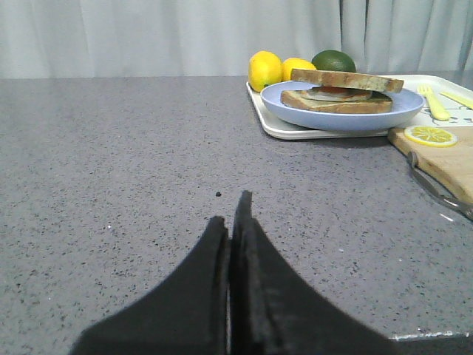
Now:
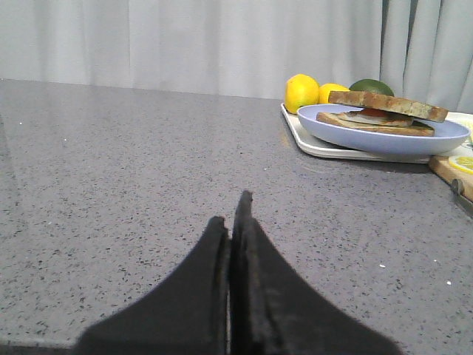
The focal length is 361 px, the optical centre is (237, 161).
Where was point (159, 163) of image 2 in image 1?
[127, 163]
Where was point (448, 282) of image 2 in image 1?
[400, 260]
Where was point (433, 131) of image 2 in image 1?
[391, 102]
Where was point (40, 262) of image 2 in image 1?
[19, 286]
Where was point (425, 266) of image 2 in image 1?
[380, 246]
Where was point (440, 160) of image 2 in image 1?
[397, 133]
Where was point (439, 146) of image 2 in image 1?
[395, 120]
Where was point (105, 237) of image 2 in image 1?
[79, 251]
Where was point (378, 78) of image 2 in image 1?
[339, 45]
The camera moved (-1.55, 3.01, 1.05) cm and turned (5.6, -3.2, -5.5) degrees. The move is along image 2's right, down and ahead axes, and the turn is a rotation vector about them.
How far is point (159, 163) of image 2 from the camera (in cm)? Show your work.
Match in image 1: (127, 163)
Lens distortion: small
Without the rotation = (127, 163) rotated by (-5.6, 3.2, 5.5) degrees = (147, 189)
Shift in y = 189 - 163 = 26 px
Pixels from centre = 189 - 161 = 28 px
Depth = (focal length * move down - pixels from centre * move ahead) / shift = (361 * 3.01 - 28 * 1.05) / 26 = (1086.61 - 29.4) / 26 = 1057.21 / 26 = 40.7 cm
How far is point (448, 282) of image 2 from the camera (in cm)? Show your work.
Match in image 1: (400, 260)
Lens distortion: small
Without the rotation = (400, 260) rotated by (-5.6, 3.2, 5.5) degrees = (418, 320)
Shift in y = 320 - 282 = 38 px
Pixels from centre = 320 - 161 = 159 px
Depth = (focal length * move down - pixels from centre * move ahead) / shift = (361 * 3.01 - 159 * 1.05) / 38 = (1086.61 - 166.95) / 38 = 919.66 / 38 = 24.2 cm
